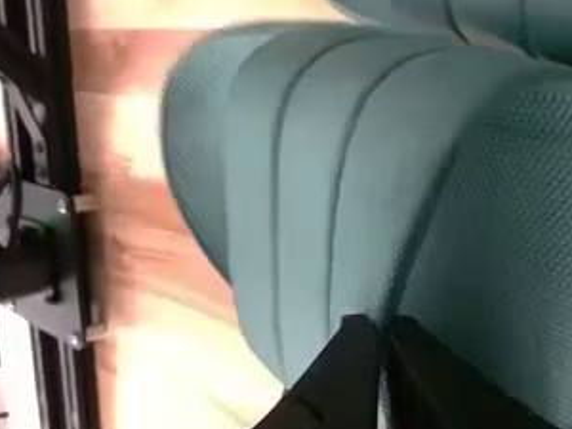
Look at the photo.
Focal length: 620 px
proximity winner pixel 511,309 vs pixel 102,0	pixel 511,309
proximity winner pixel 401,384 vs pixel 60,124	pixel 401,384
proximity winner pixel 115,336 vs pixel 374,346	pixel 374,346
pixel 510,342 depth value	0.099 m
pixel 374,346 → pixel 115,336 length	0.453 m
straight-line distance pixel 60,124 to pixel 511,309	0.449 m
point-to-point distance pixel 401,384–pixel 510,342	0.026 m
